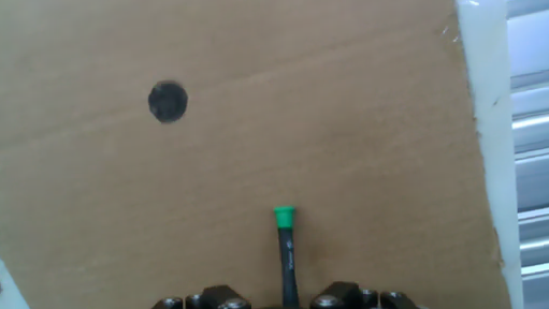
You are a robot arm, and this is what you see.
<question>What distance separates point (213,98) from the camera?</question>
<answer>about 8.8 inches</answer>
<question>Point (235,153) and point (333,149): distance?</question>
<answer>about 1.8 inches</answer>
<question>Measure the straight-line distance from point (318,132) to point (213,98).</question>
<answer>about 2.0 inches</answer>
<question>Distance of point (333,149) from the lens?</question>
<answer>about 8.9 inches</answer>
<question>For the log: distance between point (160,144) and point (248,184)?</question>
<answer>about 1.8 inches</answer>
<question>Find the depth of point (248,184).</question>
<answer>about 9.2 inches</answer>
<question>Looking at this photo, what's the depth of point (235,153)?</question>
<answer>about 9.1 inches</answer>
